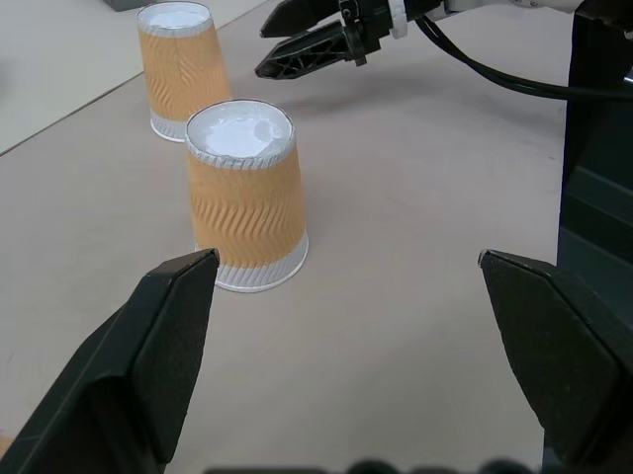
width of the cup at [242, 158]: 5.9 centimetres
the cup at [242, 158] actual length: 10.6 centimetres
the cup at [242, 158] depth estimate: 17.1 centimetres
